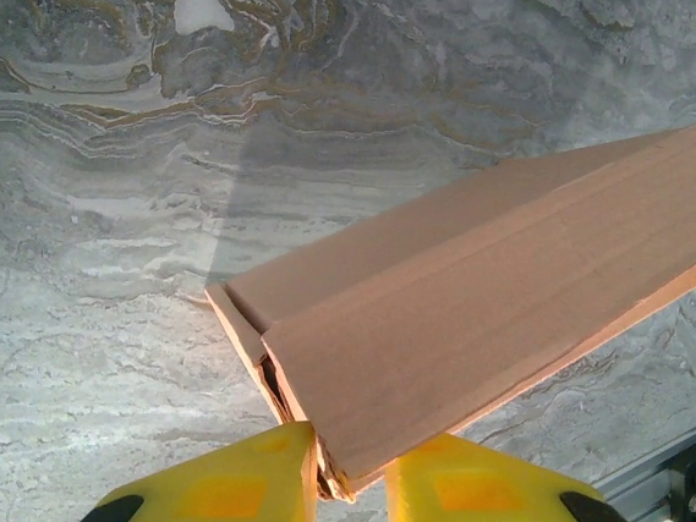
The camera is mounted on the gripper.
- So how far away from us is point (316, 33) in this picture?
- roughly 0.195 m
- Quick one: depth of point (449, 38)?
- roughly 0.219 m
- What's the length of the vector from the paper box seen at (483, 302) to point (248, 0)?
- roughly 0.152 m
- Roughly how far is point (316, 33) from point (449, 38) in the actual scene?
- roughly 0.064 m
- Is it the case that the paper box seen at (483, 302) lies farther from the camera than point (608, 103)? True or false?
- false
